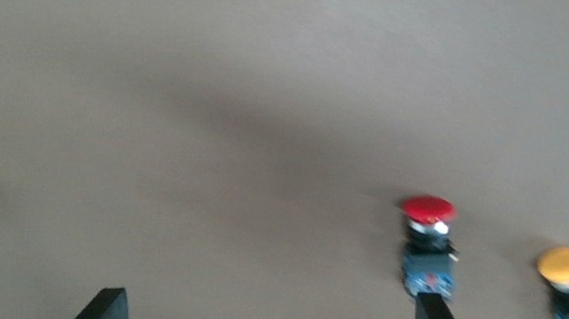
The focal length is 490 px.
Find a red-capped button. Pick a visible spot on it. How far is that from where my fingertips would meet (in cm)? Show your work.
Where the fingertips would meet: at (276, 304), depth: about 16.4 cm
Red-capped button: at (426, 214), depth: about 36.8 cm
Forward = object depth - fingertip depth = 36.8 - 16.4 = 20.4 cm
Right of the fingertips: about 9.9 cm
Down from the fingertips: about 0.7 cm
Straight-line distance = sqrt(forward^2 + right^2 + down^2) = sqrt(20.4^2 + 9.9^2 + 0.7^2) = 22.7 cm
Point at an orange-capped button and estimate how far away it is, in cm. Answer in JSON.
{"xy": [568, 266], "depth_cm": 38.0}
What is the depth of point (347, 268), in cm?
40.9
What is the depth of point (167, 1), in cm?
37.7
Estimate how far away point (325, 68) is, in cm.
38.2
